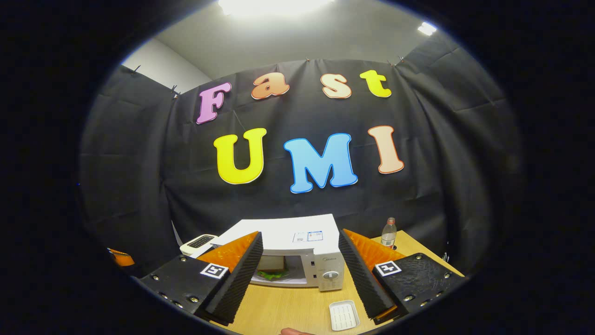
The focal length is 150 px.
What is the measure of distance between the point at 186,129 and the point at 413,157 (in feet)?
4.568

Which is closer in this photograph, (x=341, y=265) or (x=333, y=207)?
(x=341, y=265)

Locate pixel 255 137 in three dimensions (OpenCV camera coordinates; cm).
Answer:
(-21.9, -18.8, 71.7)

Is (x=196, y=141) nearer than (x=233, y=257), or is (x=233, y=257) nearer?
(x=233, y=257)

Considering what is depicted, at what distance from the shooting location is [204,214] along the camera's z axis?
0.708 m

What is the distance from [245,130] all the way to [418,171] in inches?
39.52

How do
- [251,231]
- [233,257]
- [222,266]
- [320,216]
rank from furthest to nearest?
[320,216] → [251,231] → [233,257] → [222,266]

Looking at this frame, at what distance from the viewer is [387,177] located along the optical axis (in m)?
0.690

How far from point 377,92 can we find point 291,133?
62.8 cm

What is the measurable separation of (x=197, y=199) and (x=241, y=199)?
0.298m

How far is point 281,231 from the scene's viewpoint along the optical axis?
1.494 ft

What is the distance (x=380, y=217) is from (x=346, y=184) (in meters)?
0.291

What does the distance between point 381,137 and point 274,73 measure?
77.0cm

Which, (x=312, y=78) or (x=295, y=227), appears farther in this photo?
(x=312, y=78)

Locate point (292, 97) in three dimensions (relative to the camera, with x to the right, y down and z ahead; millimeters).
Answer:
(-36, -451, 726)

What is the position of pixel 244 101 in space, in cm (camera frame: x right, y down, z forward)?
(-31.3, -45.0, 73.1)

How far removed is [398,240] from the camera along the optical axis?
53.2 centimetres

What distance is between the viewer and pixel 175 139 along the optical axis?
0.709 m

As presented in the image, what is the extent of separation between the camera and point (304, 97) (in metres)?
0.726

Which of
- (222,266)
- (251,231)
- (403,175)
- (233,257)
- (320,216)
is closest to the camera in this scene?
(222,266)

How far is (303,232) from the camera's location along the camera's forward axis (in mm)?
438

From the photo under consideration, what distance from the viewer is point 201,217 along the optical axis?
70.8cm

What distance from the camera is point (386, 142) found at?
2.292 ft
